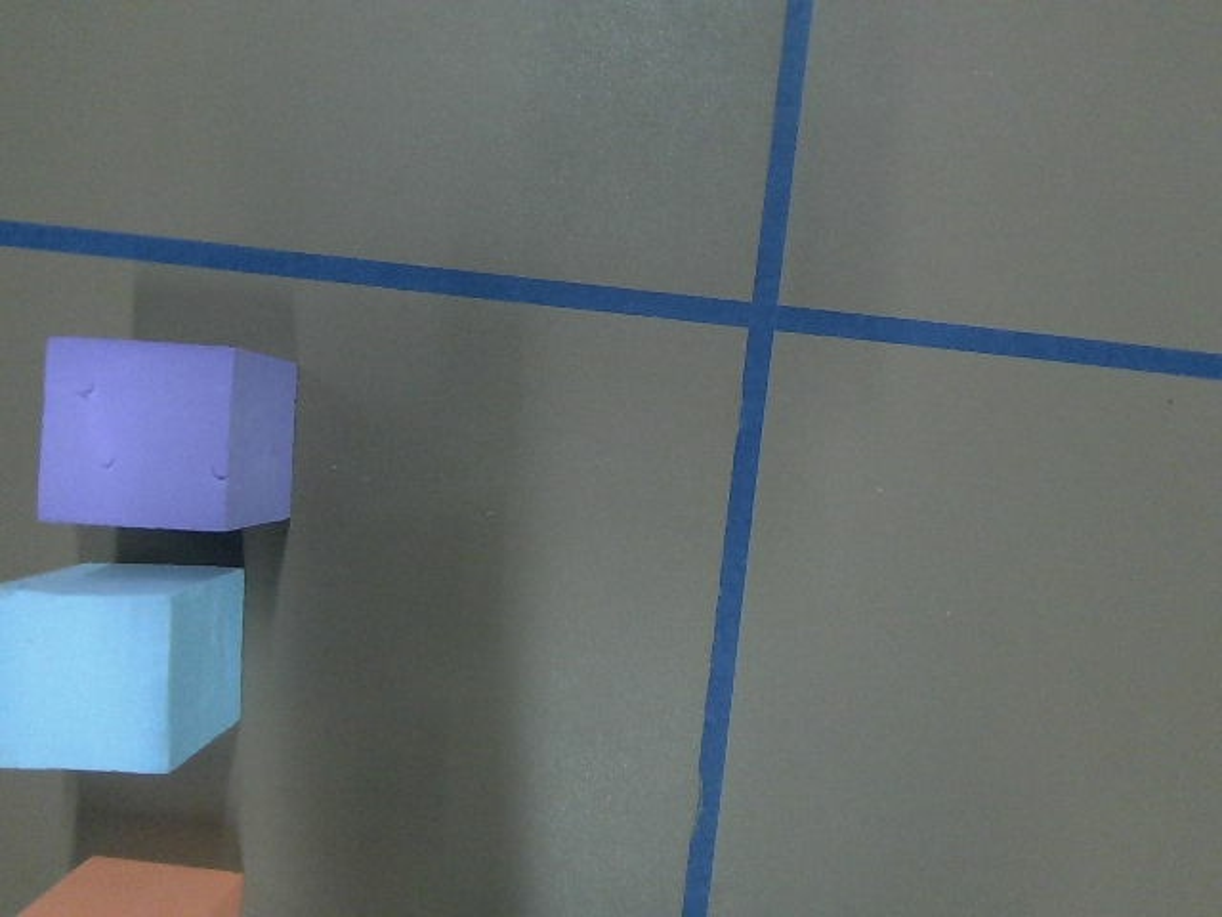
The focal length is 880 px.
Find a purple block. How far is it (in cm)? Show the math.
Pixel: (163, 434)
Endpoints: (162, 528), (173, 344)
Size in pixels = sqrt((173 - 162)**2 + (528 - 344)**2) = 184 px
Physical size ~ 6.0 cm
Distance = focal length * physical size / size in pixels = 880 * 6.0 / 184 = 28.7 cm
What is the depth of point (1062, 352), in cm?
35.2
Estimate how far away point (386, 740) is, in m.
0.351
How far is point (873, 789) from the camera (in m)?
0.354
